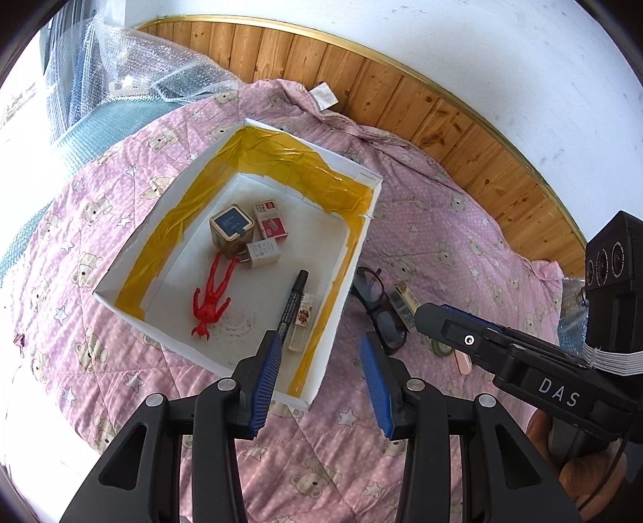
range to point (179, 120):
16in
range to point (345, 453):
10in
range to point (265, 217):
14in
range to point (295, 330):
12in
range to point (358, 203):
15in
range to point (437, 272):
18in
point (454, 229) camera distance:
20in
